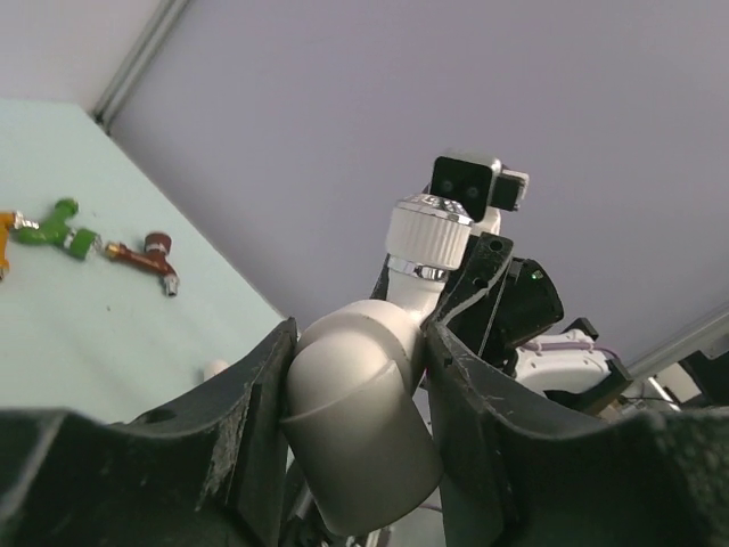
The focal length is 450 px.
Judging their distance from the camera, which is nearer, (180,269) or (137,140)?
(180,269)

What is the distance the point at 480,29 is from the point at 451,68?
0.07 m

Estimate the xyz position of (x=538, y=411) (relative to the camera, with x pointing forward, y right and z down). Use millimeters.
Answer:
(74, 28, 23)

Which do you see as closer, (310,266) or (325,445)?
(325,445)

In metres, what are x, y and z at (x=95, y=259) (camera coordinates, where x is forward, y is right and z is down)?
(0.607, -0.376, -0.024)

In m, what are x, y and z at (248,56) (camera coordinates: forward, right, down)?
(0.778, -0.211, -0.388)

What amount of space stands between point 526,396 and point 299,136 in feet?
2.56

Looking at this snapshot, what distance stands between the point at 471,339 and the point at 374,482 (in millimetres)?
173

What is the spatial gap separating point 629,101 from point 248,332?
706mm

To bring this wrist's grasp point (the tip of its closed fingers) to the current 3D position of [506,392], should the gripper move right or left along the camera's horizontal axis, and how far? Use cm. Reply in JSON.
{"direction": "right", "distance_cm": 2.9}

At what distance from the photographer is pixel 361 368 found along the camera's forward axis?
11.5 cm

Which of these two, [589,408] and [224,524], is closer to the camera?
[224,524]

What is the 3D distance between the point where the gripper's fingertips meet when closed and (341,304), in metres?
0.73

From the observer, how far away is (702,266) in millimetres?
723

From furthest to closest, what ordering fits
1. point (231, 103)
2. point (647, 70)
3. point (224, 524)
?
point (231, 103), point (647, 70), point (224, 524)

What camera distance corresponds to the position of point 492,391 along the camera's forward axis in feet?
0.29

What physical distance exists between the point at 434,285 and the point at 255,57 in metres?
0.72

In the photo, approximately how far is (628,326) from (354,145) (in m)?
0.58

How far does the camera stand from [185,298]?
2.251 feet

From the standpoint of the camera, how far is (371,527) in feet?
0.35

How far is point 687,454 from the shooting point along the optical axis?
32 mm

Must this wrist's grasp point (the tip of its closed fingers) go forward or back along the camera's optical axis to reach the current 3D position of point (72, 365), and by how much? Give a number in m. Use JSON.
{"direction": "forward", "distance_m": 0.340}

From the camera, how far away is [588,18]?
2.165 feet

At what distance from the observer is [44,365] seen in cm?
46.8

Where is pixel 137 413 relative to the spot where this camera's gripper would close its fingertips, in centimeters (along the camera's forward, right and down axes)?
(36.0, -26.5, 14.0)

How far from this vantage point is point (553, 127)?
71.1cm

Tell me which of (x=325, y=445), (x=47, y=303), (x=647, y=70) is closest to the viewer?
(x=325, y=445)
